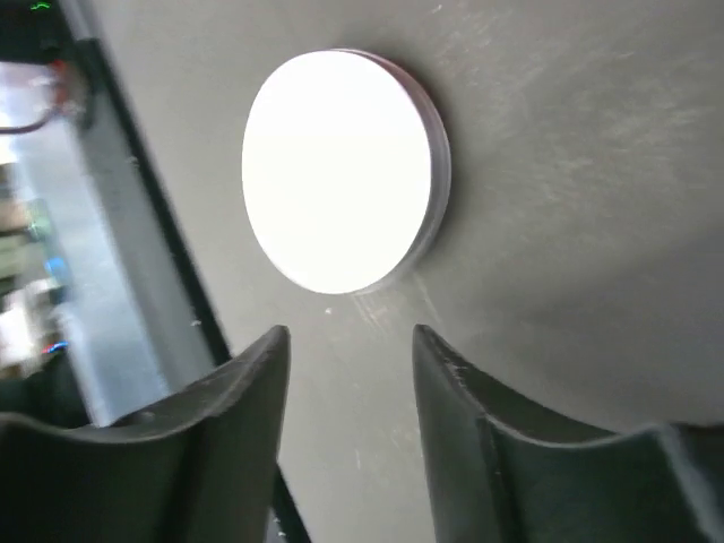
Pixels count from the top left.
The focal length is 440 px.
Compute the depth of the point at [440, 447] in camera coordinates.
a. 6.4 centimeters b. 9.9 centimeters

b

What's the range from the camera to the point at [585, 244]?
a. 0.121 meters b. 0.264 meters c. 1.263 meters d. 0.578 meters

a

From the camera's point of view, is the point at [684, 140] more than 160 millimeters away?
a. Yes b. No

b

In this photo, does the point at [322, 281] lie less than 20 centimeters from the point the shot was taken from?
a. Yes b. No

a

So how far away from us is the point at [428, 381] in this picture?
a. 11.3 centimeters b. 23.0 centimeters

a

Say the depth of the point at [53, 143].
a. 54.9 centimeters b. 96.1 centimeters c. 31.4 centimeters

a

